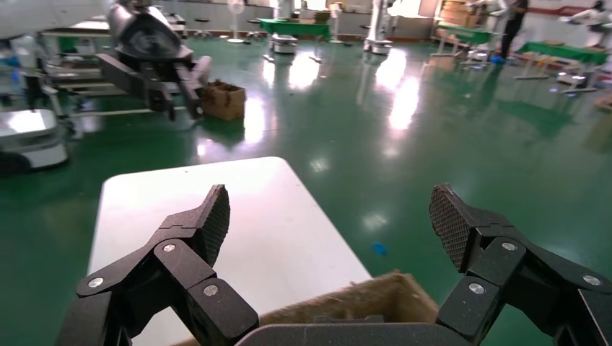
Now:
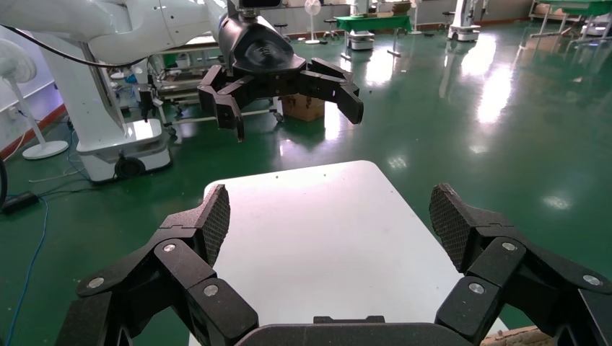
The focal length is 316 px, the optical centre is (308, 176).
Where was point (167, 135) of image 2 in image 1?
[62, 128]
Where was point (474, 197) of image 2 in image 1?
[381, 195]
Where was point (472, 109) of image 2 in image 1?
[384, 116]
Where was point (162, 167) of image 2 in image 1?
[55, 164]
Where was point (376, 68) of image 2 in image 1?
[298, 72]
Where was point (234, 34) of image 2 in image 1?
[122, 21]
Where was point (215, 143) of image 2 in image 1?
[123, 140]
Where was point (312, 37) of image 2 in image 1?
[235, 35]
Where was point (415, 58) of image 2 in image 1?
[335, 65]
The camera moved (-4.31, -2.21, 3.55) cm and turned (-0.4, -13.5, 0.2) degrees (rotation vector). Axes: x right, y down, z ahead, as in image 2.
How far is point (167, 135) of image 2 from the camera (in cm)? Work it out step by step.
In image 1: (62, 128)
Lens distortion: small
With the camera's turn undone = (62, 128) rotated by (0.4, 13.5, -0.2) degrees = (164, 133)
Disparity in x = 164 - 167 = -3 px, too small to triangulate
Depth by eye ≈ 243.3 cm
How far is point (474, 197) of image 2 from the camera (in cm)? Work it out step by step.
In image 1: (381, 195)
Lens distortion: small
With the camera's turn undone = (381, 195) rotated by (0.4, 13.5, -0.2) degrees = (466, 194)
Disparity in x = 466 - 474 = -8 px, too small to triangulate
Depth by eye ≈ 209.5 cm
